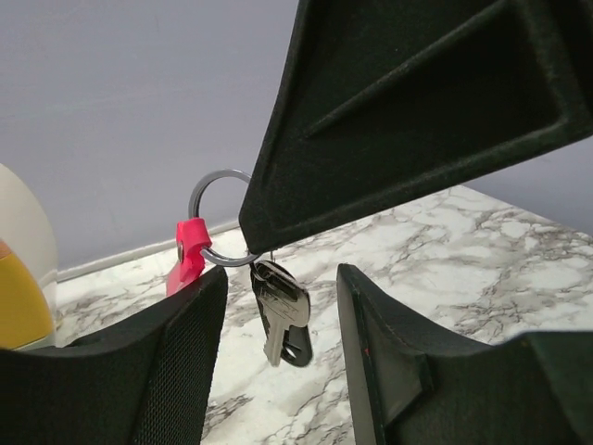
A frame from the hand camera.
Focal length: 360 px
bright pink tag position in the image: <190, 255>
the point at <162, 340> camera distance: 7.6 centimeters
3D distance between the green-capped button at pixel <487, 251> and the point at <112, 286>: not visible
